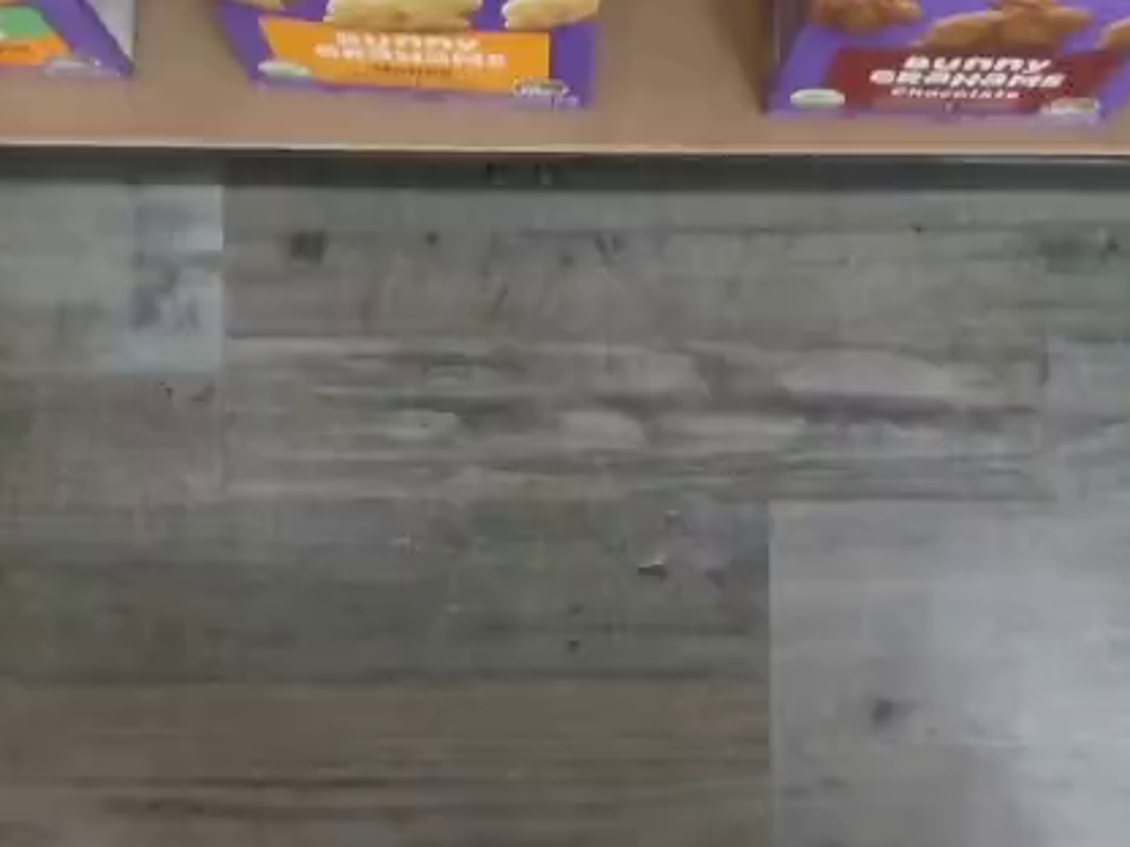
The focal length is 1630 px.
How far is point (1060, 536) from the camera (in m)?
0.748
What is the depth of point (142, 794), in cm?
74.5
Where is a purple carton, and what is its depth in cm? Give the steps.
Position in the image: (517, 44)
Edges: (234, 48), (593, 48)
Size in the image = 593 - 234 = 359 px
Actual size ≈ 13.7 cm
Distance = focal length * actual size / size in the image = 1630 * 13.7 / 359 = 62.2 cm
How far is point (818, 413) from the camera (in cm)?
74.7
